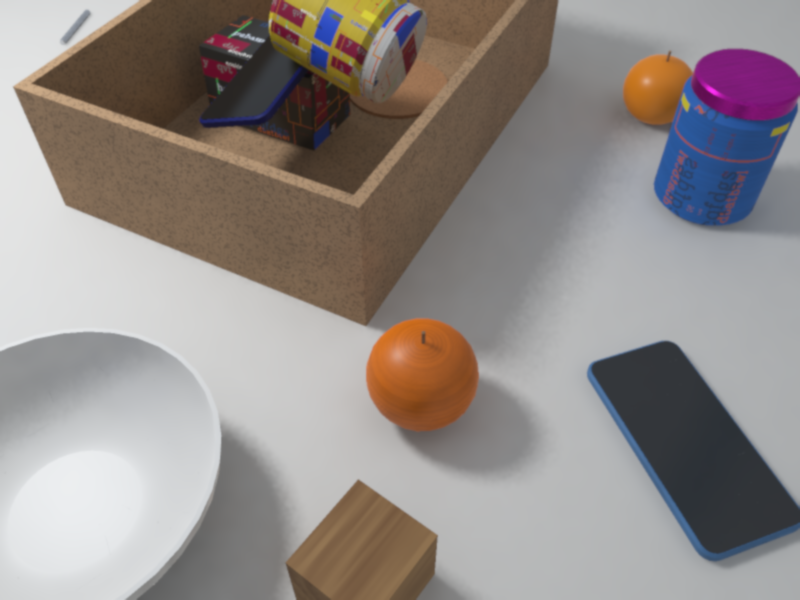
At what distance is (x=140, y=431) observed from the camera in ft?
1.671

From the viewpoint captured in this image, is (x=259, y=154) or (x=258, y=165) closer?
(x=258, y=165)

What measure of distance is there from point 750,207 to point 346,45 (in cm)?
35.8

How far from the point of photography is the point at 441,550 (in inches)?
18.29

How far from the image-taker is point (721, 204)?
0.625 metres

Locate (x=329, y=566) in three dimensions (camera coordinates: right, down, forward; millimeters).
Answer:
(-37, 140, 403)

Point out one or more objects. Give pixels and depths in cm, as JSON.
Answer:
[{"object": "phone", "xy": [255, 90], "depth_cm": 62.4}]

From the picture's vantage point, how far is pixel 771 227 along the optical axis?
0.649 meters

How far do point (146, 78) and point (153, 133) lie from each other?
0.596 feet

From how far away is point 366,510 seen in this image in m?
0.423

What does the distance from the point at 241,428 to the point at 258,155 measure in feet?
0.957

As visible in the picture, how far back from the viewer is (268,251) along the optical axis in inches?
22.48

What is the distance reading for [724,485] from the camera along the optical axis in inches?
19.02

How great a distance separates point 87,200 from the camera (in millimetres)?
646

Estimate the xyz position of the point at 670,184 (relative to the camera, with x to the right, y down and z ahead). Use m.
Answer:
(0.226, -0.097, 0.642)

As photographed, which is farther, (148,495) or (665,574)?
(148,495)

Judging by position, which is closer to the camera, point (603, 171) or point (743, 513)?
point (743, 513)

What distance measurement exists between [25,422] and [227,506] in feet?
0.488
